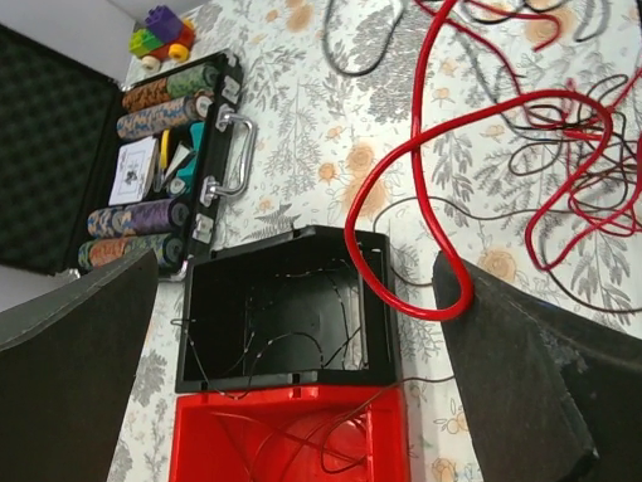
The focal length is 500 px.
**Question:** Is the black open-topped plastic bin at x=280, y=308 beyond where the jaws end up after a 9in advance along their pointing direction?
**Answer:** no

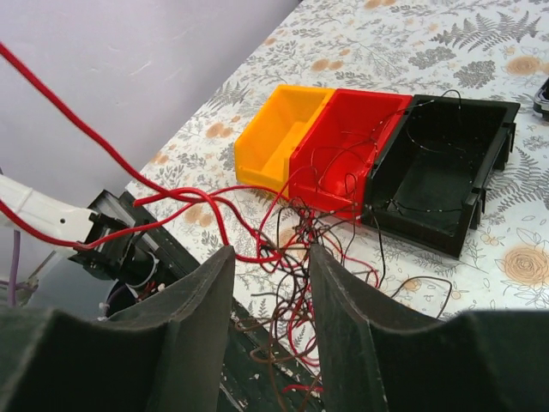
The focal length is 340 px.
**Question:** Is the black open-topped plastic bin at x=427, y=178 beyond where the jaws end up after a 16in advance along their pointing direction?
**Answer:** no

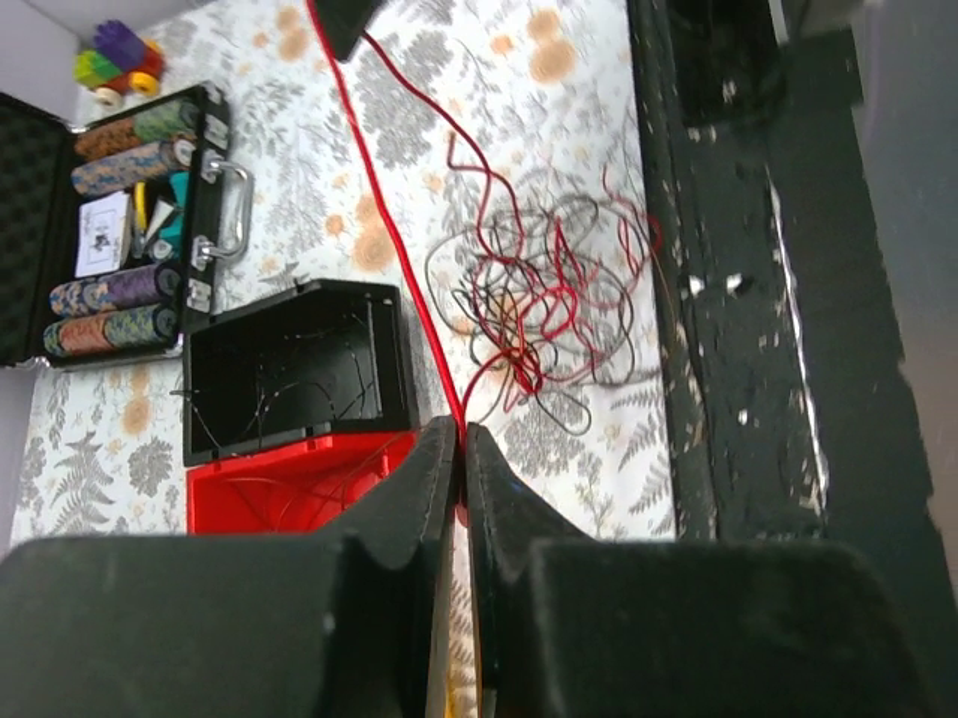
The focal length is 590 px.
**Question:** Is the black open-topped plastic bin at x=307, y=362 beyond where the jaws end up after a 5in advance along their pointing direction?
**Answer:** yes

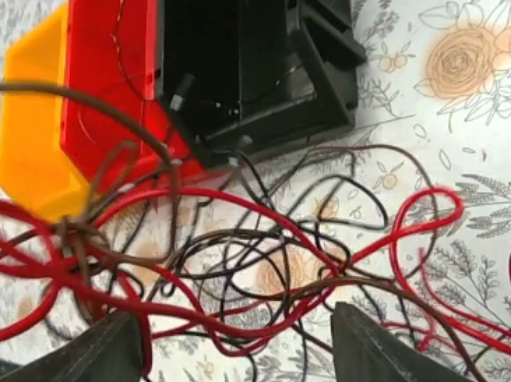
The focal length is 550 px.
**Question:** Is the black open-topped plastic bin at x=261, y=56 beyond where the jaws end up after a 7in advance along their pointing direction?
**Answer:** yes

